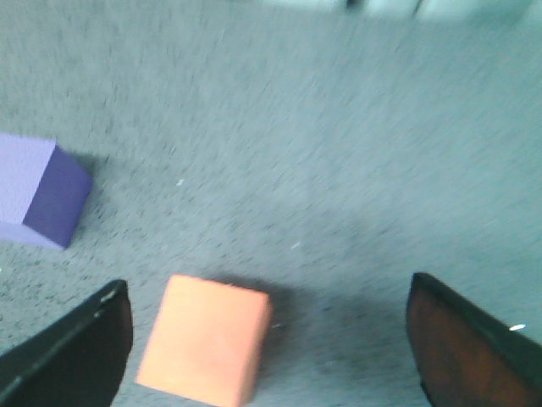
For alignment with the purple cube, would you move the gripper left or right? Left.
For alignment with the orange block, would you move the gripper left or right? Left.
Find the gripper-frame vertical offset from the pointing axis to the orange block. Down: 9.2 cm.
